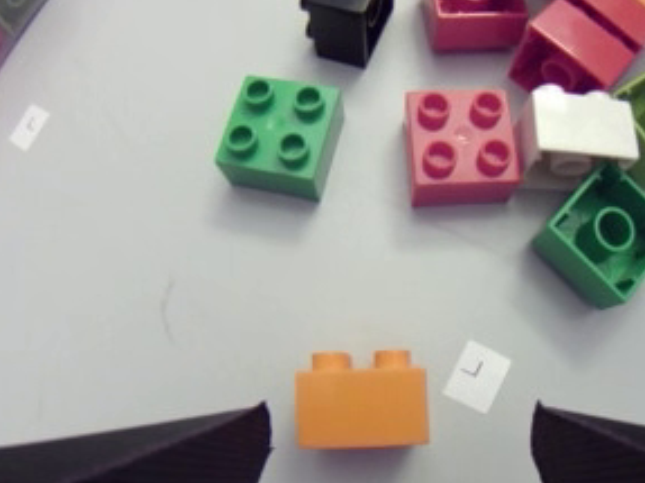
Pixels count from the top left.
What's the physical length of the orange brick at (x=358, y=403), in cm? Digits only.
3.1

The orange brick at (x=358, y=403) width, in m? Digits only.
0.019

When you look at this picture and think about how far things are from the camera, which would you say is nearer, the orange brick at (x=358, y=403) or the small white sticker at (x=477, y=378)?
orange brick

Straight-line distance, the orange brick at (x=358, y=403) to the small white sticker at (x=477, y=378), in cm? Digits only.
4.8

